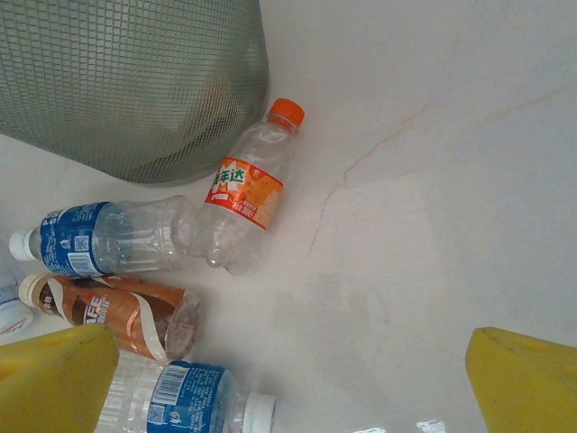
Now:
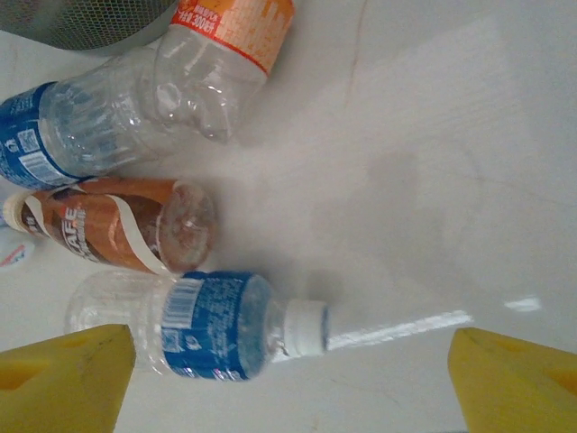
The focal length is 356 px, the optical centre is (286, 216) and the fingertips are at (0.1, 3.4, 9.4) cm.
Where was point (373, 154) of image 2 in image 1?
[319, 292]
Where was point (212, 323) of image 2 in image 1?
[194, 403]
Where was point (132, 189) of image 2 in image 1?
[151, 291]
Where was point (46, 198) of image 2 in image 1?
[67, 282]
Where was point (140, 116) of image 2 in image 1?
[172, 243]
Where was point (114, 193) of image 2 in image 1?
[137, 292]
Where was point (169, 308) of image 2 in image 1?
[160, 387]
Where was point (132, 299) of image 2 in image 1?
[129, 377]
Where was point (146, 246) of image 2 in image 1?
[156, 337]
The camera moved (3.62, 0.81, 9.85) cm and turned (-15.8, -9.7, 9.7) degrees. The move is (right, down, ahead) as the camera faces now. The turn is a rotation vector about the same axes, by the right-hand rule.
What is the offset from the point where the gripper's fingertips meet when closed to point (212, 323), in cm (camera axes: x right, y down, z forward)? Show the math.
Same point in image 1: (194, 403)
Lens distortion: small
Corrected for the turn = (194, 403) rotated by (15.8, 9.7, -9.7) degrees = (283, 295)
Parallax in x = 283 − 212 = 71 px
Pixels from centre = 283 − 286 = -3 px
Depth = (focal length × move right − pixels from centre × move ahead) ÷ parallax = (356 × 3.62 − (-3) × 9.85) ÷ 71 = (1288.72 − (-29.55)) ÷ 71 = 1318.27 ÷ 71 = 18.6 cm
Right of the camera = (x − centre x) × depth ÷ focal length = (212 − 286) × 18.6 ÷ 356 = -3.9 cm
Down from the camera = (y − centre y) × depth ÷ focal length = (323 − 216) × 18.6 ÷ 356 = 5.6 cm
From the fingertips = (right, down, depth) − fingertips = (-3.9, 5.6, 18.6) − (0.1, 3.4, 9.4) = (-4.0, 2.2, 9.2) cm
Between the fingers? no
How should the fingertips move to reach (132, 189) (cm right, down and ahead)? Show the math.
Same point in image 1: (151, 291)
Lens distortion: small
Corrected for the turn = (151, 291) rotated by (15.8, 9.7, -9.7) degrees = (224, 206)
Parallax in x = 224 − 132 = 92 px
Pixels from centre = 224 − 286 = -62 px
Depth = (focal length × move right − pixels from centre × move ahead) ÷ parallax = (356 × 3.62 − (-62) × 9.85) ÷ 92 = (1288.72 − (-610.7)) ÷ 92 = 1899.42 ÷ 92 = 20.6 cm
Right of the camera = (x − centre x) × depth ÷ focal length = (132 − 286) × 20.6 ÷ 356 = -8.9 cm
Down from the camera = (y − centre y) × depth ÷ focal length = (189 − 216) × 20.6 ÷ 356 = -1.6 cm
From the fingertips = (right, down, depth) − fingertips = (-8.9, -1.6, 20.6) − (0.1, 3.4, 9.4) = (-9.0, -5.0, 11.2) cm
Between the fingers? no
